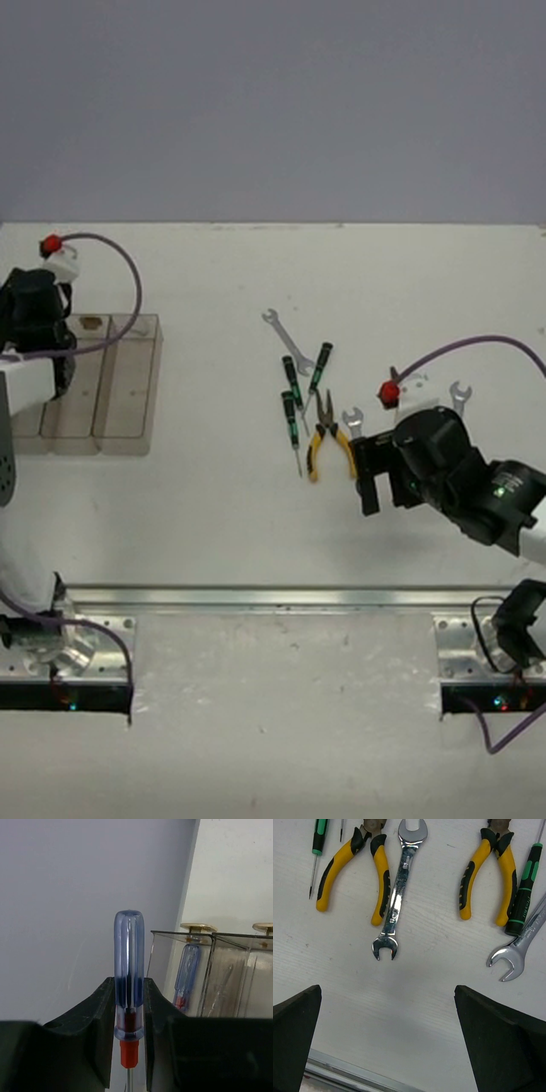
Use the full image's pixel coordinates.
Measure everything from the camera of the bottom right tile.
<question>Forward distance along the gripper's pointing direction, fingertips to the green screwdriver at (523, 893)?
(A) 22.7cm
(B) 43.7cm
(C) 6.2cm
(D) 11.8cm</question>
<answer>(D) 11.8cm</answer>
<question>How far am I from the silver wrench at (396, 887), measured at the fingertips?
(A) 13.6cm
(B) 4.9cm
(C) 3.0cm
(D) 8.2cm</question>
<answer>(A) 13.6cm</answer>
<question>So is the green screwdriver at (523, 893) left of the fingers, or right of them?
(A) right
(B) left</question>
<answer>(A) right</answer>
